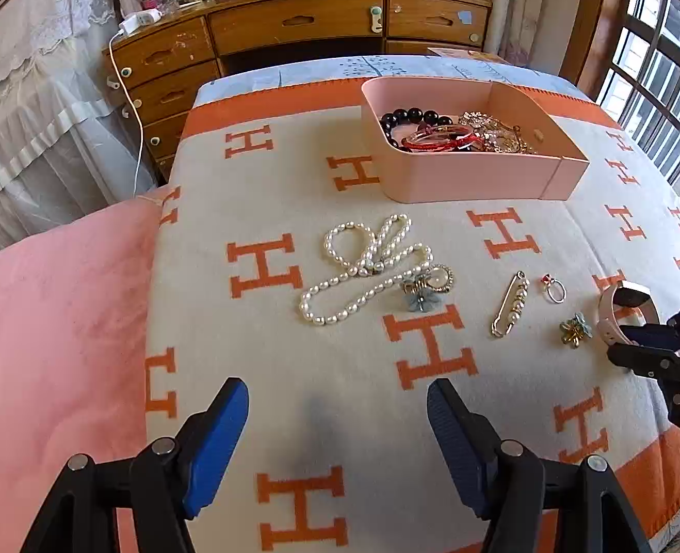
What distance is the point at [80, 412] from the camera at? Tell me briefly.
Along the camera's viewing axis, the point at [80, 412] is 26.7 centimeters out.
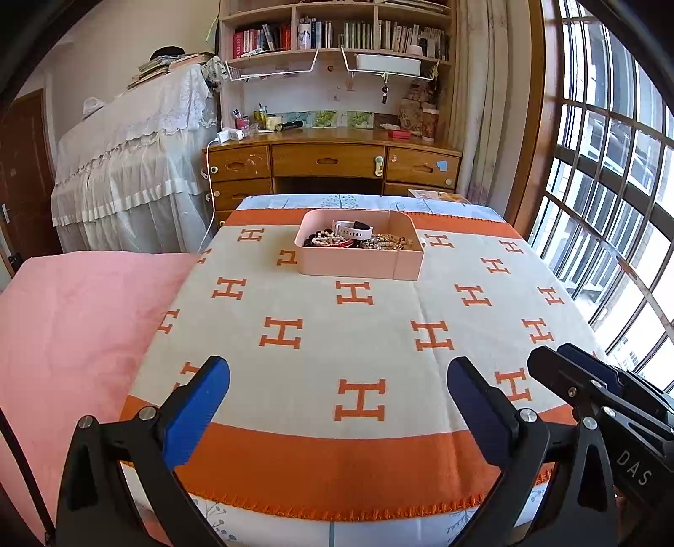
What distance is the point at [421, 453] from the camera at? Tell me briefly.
Along the camera's viewing axis, the point at [421, 453] is 18.2 centimeters out.
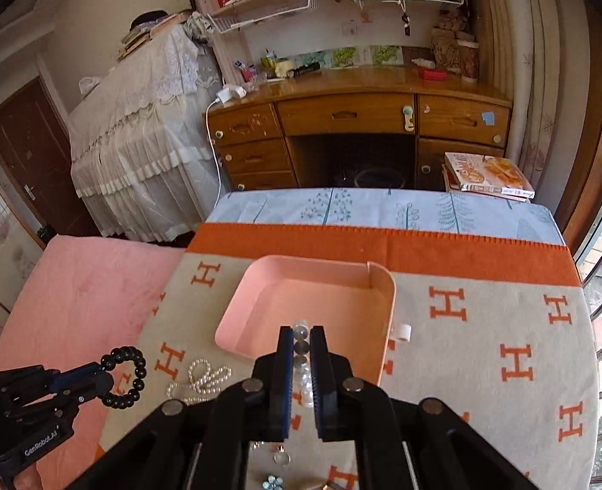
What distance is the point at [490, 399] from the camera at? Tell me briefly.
Along the camera's viewing axis, the point at [490, 399] is 17.6 centimeters out.
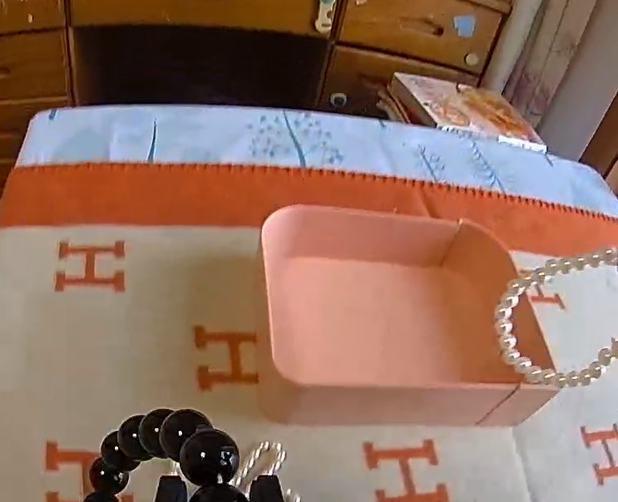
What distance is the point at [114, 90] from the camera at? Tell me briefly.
Along the camera's viewing axis, the point at [114, 90] is 104.1 centimeters out.
